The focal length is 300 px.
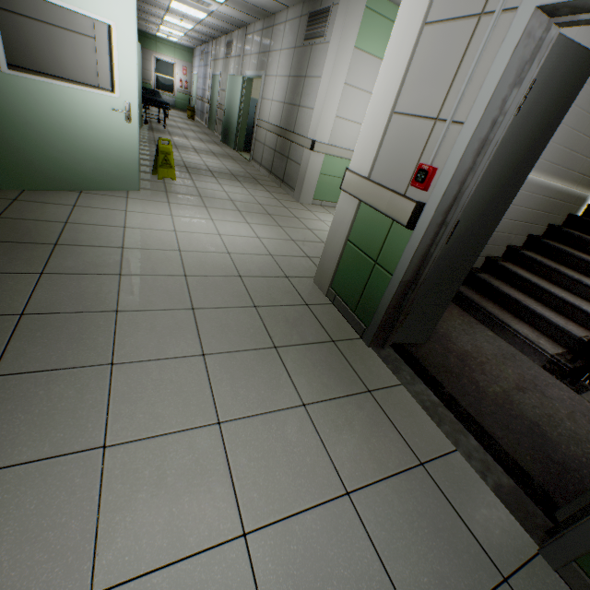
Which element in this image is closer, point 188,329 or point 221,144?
point 188,329

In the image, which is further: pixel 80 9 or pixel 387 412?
pixel 80 9

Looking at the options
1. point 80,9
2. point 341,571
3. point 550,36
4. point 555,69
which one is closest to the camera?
point 341,571

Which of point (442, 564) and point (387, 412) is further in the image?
point (387, 412)

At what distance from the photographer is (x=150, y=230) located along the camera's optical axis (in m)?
3.22

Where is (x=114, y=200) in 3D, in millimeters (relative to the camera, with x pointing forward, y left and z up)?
(3691, 2255, 1182)

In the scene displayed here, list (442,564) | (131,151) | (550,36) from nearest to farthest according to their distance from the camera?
1. (442,564)
2. (550,36)
3. (131,151)

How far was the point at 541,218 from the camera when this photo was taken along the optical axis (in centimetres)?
379

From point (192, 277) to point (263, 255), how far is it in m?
0.97

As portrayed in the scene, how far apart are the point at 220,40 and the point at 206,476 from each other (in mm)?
14987

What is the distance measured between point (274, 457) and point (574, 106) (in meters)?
4.19

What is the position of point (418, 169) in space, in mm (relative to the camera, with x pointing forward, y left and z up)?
(1904, -800, 812)

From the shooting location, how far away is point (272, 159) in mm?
7145

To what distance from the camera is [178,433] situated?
4.68ft

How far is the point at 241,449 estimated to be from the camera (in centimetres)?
144

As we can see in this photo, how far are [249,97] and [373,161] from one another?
8.62m

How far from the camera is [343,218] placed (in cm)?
265

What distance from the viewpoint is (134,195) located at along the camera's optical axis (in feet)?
13.1

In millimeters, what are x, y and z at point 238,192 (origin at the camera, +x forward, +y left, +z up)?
(5480, 1053, 1910)

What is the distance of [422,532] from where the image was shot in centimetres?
132

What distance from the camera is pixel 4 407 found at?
1332mm

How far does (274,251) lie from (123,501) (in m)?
2.80

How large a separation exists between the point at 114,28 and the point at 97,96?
69 centimetres
